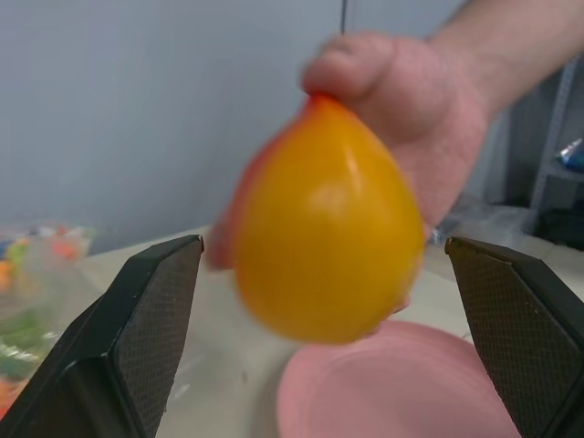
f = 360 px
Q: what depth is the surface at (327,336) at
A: The depth is 0.105 m.
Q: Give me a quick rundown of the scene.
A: A person's hand is holding a yellow-orange, teardrop-shaped object up between two dark gripper fingers. Below it is a pink round dish on a pale tabletop, with a clear bag of colorful items off to the left. A plain grey-blue panel fills much of the background.
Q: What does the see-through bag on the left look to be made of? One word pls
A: Plastic
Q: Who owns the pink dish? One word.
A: Unknown
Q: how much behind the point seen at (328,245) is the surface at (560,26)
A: My estimate is 0.107 m.
